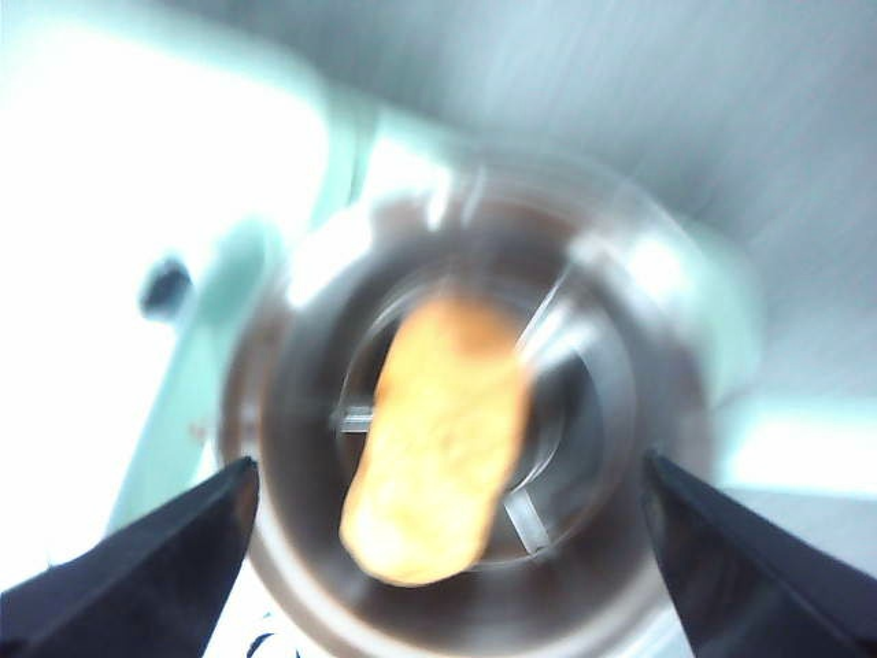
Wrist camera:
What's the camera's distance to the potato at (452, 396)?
0.193 metres, roughly.
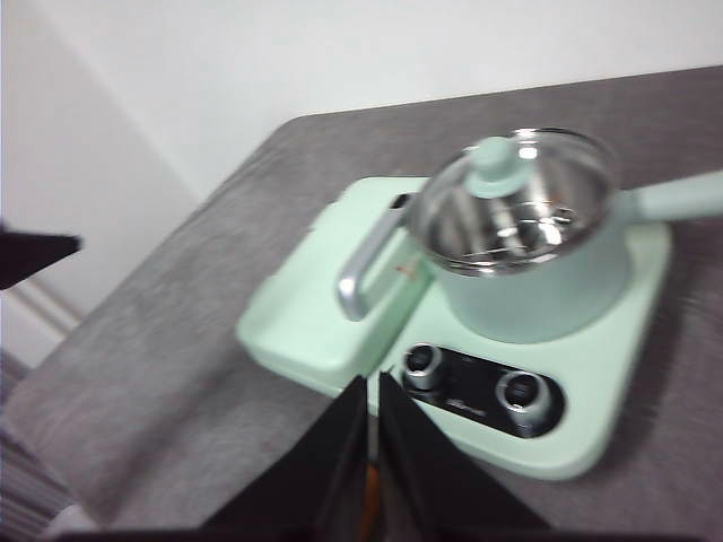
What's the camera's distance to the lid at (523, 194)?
0.378 metres, roughly.
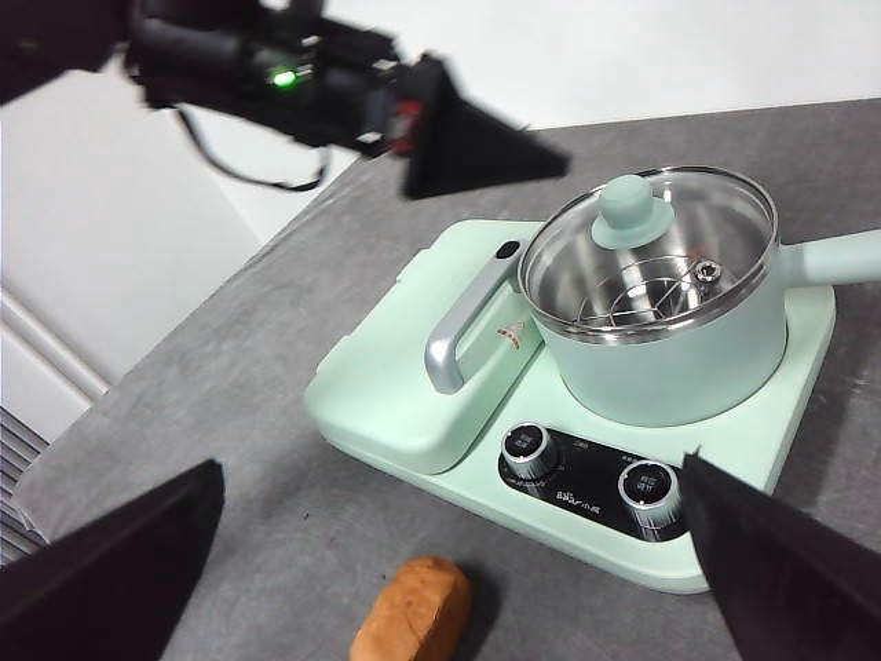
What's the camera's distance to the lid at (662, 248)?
0.380 metres, roughly.
